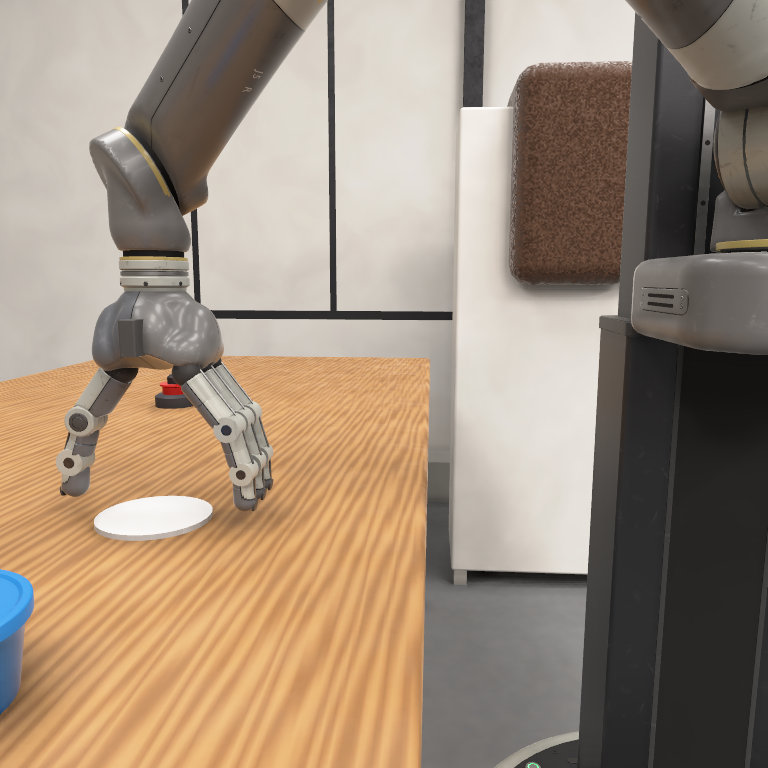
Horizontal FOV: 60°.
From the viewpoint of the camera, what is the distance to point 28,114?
300.9cm

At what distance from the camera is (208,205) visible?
3.014 meters

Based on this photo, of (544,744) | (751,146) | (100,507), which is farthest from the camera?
(544,744)

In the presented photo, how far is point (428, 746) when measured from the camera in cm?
138.1

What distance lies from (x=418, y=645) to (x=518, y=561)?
175.3 cm

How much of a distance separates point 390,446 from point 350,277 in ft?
7.223

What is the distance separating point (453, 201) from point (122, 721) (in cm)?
281.0

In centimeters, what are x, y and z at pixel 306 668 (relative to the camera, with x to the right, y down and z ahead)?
(-4.5, 16.6, 38.6)

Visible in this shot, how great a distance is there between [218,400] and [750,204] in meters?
0.512

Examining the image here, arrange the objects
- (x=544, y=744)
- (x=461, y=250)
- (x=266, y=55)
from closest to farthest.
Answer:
(x=266, y=55) < (x=544, y=744) < (x=461, y=250)

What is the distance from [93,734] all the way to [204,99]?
1.376 feet

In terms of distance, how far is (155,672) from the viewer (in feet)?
1.253

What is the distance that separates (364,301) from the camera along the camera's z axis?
303.1cm

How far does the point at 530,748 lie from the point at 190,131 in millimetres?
973

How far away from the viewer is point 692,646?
2.497 ft

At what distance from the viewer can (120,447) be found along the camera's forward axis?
890mm

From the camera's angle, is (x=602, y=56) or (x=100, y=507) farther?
(x=602, y=56)

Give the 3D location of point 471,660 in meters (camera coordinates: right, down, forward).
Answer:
(0.224, 0.709, 1.693)

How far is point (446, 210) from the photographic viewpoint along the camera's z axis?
294.2 cm

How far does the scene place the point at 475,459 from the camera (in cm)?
203.5

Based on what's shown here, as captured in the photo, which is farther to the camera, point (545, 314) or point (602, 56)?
point (602, 56)

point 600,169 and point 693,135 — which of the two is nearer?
point 693,135

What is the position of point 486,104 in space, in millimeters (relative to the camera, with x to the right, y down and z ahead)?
(444, -1210, 2861)
